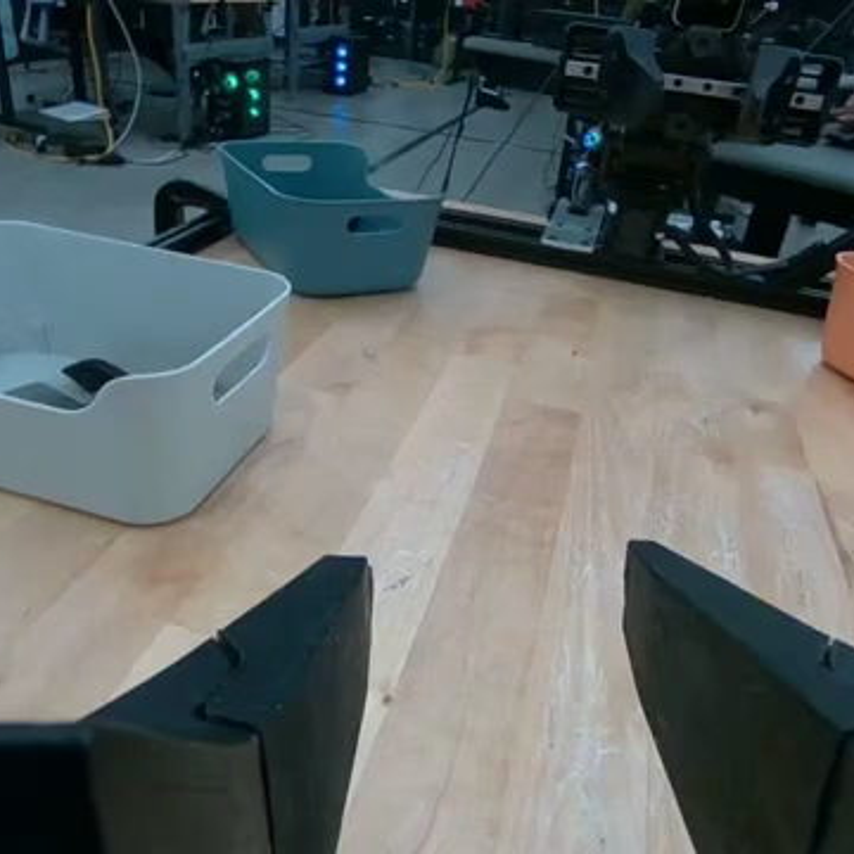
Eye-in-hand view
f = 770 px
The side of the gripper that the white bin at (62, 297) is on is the left.
